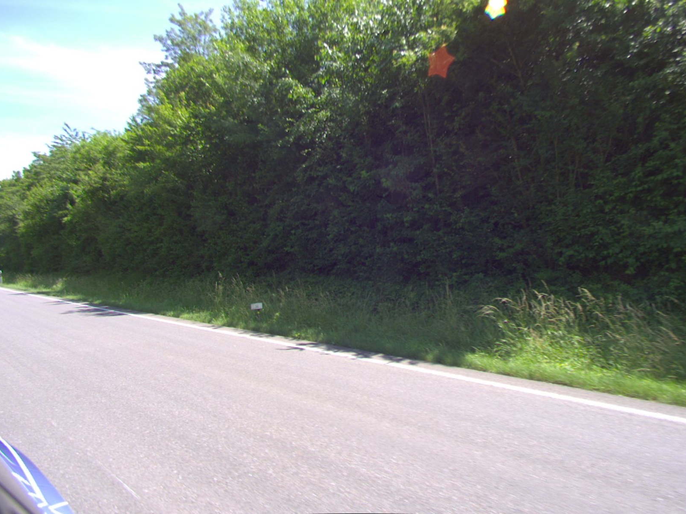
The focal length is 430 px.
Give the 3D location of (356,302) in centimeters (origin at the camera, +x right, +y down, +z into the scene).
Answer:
(36, 114, 1116)

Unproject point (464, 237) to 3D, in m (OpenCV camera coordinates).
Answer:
(3.32, -0.52, 11.47)

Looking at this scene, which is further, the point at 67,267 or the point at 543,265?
the point at 67,267

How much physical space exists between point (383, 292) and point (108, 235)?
23.1 meters

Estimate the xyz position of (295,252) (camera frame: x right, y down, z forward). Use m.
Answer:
(-1.64, -0.15, 15.16)

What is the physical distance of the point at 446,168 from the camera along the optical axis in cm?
1114

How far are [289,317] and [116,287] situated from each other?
1952 cm

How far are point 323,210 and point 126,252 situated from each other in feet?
56.8

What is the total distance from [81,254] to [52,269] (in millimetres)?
9010

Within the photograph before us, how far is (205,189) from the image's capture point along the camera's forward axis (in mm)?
19639

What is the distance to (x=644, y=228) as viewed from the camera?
27.5 feet

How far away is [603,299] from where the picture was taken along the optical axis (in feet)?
28.1

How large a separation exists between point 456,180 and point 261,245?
29.0 feet

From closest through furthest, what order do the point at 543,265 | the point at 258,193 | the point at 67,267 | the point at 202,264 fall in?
the point at 543,265
the point at 258,193
the point at 202,264
the point at 67,267

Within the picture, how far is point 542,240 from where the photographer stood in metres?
10.0

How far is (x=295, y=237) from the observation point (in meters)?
16.3

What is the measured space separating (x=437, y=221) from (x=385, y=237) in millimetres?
1699

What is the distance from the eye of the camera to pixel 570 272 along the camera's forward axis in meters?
10.3

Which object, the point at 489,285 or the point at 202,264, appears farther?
the point at 202,264

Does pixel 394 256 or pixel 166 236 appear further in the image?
pixel 166 236

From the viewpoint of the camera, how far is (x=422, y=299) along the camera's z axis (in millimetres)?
11090

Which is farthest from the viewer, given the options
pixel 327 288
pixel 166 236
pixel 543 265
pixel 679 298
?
pixel 166 236

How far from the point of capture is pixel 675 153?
9.38 metres
